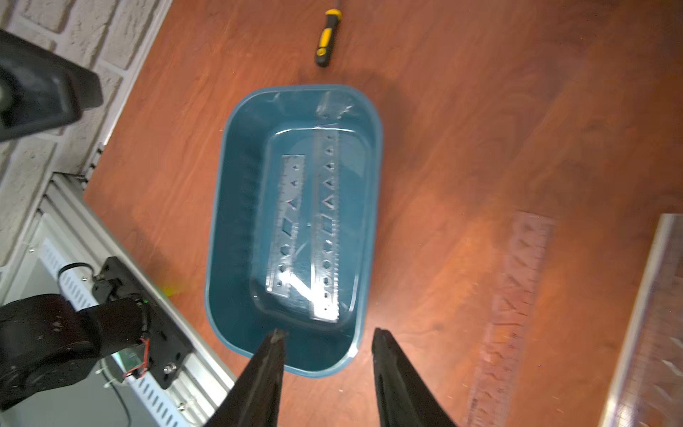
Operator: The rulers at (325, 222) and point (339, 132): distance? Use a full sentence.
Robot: The 3D distance between the rulers at (325, 222) and point (339, 132) comes to 3.8 in.
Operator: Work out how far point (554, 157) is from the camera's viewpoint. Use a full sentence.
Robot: Looking through the camera, point (554, 157) is about 8.6 in away.
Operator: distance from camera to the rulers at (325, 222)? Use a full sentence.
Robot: The picture puts the rulers at (325, 222) at a depth of 10.7 in.
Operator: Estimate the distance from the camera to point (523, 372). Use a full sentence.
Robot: The range from the camera to point (523, 372) is 8.6 in.
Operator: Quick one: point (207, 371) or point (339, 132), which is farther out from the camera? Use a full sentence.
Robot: Of point (339, 132) and point (207, 371), the one farther from the camera is point (207, 371).
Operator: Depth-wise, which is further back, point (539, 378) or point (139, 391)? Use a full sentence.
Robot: For point (539, 378) versus point (139, 391), the deeper object is point (139, 391).
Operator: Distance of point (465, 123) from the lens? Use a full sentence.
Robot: Looking through the camera, point (465, 123) is about 9.5 in away.
